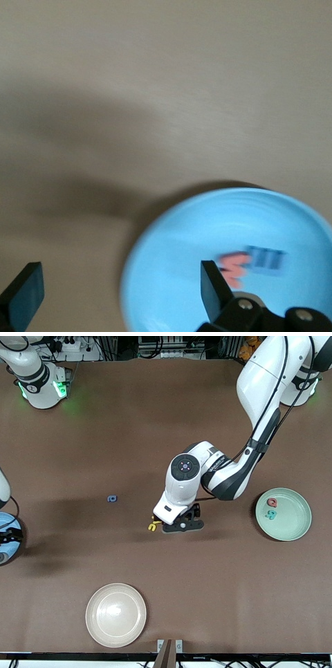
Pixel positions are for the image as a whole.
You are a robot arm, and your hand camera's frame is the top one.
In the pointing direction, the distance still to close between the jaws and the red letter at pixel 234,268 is 3.2 inches.
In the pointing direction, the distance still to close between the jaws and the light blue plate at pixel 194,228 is 3.2 inches.
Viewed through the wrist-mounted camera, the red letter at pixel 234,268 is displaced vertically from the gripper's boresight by 1.8 inches down.
